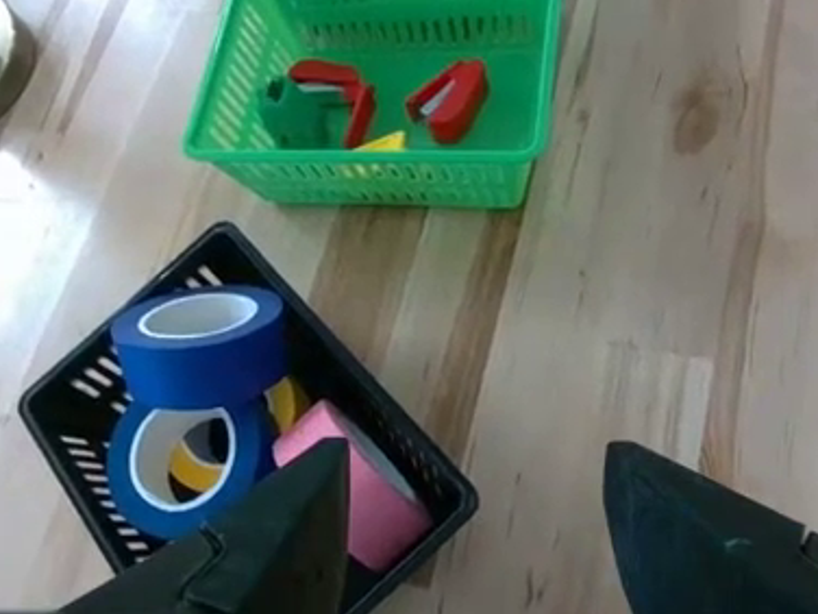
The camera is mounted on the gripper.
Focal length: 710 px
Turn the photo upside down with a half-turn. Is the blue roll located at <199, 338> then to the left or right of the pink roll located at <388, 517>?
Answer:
Right.
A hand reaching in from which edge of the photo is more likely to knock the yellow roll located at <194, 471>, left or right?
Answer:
Left.
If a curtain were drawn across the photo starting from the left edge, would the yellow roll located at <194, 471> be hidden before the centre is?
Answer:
Yes.
